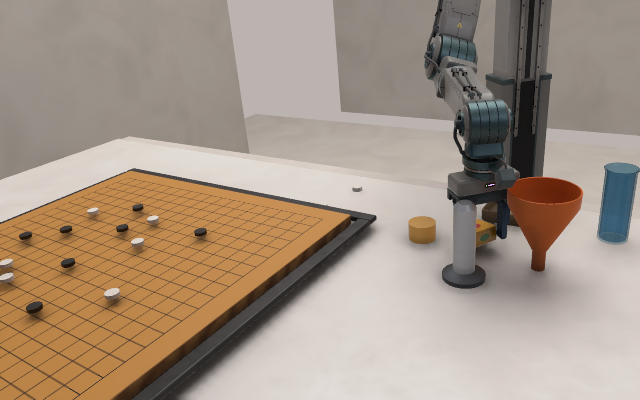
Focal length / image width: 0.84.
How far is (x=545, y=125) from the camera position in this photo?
1701mm

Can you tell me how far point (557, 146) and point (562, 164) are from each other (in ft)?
1.167

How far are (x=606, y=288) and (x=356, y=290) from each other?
0.392m

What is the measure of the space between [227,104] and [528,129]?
96.58 inches

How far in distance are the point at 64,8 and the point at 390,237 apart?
2.381m

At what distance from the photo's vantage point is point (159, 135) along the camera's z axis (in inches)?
129.73

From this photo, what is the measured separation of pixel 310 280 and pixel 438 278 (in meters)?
0.219

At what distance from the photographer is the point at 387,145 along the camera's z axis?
4061 mm

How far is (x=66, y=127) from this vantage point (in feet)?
9.171

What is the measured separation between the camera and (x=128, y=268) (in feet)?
3.169

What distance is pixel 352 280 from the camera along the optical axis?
0.933 meters

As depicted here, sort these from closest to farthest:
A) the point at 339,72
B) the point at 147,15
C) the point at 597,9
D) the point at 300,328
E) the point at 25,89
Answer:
the point at 300,328 → the point at 25,89 → the point at 147,15 → the point at 597,9 → the point at 339,72

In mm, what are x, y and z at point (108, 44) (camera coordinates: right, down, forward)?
(-1140, -838, 2918)

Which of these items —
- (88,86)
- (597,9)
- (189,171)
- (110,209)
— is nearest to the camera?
(110,209)

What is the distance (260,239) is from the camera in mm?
1025

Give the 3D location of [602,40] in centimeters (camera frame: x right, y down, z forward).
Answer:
(192.0, -108.4, 368.0)

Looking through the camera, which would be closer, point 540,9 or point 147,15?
point 540,9

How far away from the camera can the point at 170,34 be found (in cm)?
324.5

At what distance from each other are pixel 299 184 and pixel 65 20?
2001 millimetres

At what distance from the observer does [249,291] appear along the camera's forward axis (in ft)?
2.828

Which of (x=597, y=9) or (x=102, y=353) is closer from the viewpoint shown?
(x=102, y=353)

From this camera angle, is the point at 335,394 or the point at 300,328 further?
the point at 300,328

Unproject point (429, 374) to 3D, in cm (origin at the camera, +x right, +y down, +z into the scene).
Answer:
(14.3, 22.8, 70.8)
